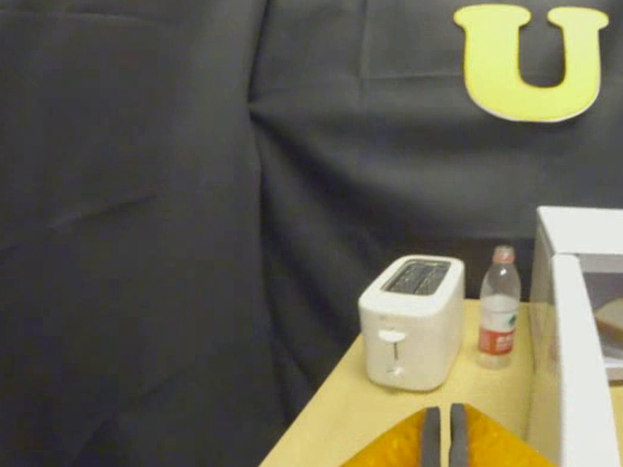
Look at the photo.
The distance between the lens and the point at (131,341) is 26.9 in.
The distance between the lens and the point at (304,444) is 17.9 in.
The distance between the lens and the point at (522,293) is 28.7 in.
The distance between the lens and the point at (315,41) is 32.8 in.
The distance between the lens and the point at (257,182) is 37.7 in.
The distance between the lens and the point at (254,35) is 33.9 in.
